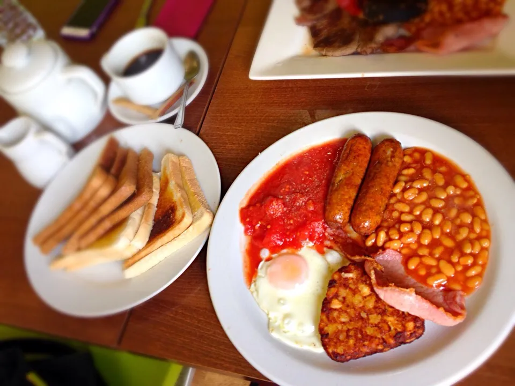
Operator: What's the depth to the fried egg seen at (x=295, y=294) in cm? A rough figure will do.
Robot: 45
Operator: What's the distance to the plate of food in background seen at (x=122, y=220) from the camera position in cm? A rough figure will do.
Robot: 51
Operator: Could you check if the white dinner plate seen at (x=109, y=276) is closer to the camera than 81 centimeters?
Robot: yes
